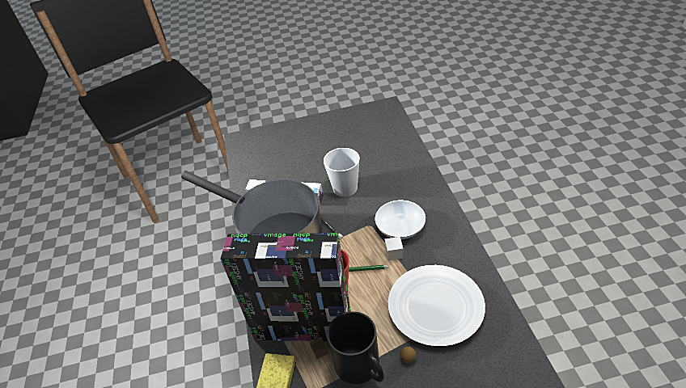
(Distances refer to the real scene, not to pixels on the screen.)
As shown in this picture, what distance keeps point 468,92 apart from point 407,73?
1.240 feet

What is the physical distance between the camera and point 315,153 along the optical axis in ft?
4.958

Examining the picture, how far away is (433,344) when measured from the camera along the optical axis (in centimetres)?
102.2

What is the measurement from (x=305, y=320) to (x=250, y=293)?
0.421 feet

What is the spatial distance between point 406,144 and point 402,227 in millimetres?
324

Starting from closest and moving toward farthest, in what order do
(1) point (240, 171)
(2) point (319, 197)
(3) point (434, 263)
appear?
(3) point (434, 263) → (2) point (319, 197) → (1) point (240, 171)

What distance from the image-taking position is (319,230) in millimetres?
1213

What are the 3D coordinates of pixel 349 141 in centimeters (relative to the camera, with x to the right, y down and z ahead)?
(2.0, -15.3, 153.6)

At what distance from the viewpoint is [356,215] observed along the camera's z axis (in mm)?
1320

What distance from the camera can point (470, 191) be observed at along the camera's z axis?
2.180 metres

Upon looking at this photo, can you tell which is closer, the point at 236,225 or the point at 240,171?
the point at 236,225

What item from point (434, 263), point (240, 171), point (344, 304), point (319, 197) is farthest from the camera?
point (240, 171)

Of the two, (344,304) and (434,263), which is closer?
(344,304)

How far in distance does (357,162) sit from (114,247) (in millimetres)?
1328

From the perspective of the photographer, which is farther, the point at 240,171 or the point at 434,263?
the point at 240,171

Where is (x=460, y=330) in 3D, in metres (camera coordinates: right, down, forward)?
(0.236, 0.273, 1.048)

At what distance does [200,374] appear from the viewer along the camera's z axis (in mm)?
1707

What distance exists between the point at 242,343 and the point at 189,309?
0.866 ft

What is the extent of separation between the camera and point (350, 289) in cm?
115.9

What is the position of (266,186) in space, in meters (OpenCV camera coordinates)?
(-0.186, -0.019, 1.276)

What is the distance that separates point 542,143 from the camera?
7.718ft

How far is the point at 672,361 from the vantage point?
5.187 feet

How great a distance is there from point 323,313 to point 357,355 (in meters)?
0.113
